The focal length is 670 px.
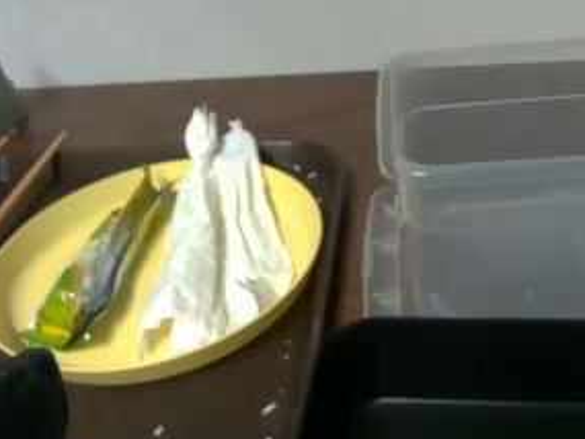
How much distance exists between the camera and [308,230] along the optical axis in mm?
383

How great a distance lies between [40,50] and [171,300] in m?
0.398

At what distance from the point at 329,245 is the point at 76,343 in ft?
0.451

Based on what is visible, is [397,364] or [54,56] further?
[54,56]

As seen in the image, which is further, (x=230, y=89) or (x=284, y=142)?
(x=230, y=89)

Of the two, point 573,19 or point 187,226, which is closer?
point 187,226

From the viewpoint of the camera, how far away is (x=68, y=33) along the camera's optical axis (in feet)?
2.057

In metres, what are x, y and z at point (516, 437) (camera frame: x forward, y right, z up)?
(0.264, 0.090, -0.088)

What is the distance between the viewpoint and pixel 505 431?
0.267 m

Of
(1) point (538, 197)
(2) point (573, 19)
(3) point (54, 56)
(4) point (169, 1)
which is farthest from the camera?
(3) point (54, 56)

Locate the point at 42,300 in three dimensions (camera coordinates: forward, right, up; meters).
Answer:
(0.384, -0.133, -0.043)

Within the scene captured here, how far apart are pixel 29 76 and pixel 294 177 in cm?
36.5

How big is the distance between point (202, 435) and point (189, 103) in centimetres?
35.0

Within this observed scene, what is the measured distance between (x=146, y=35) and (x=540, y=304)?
17.67 inches

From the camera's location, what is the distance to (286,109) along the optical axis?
0.553m

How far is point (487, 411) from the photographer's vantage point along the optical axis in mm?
277

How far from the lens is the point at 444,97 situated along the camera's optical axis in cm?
35.3

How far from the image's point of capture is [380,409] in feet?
0.945

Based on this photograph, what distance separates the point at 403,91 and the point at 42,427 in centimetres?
27.5

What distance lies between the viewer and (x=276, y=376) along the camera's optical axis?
0.318 metres

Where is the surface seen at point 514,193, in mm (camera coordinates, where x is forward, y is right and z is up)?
(266, 92, 10)

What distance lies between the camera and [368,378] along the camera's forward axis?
28.2 centimetres

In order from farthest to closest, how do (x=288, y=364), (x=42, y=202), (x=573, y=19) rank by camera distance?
1. (x=573, y=19)
2. (x=42, y=202)
3. (x=288, y=364)
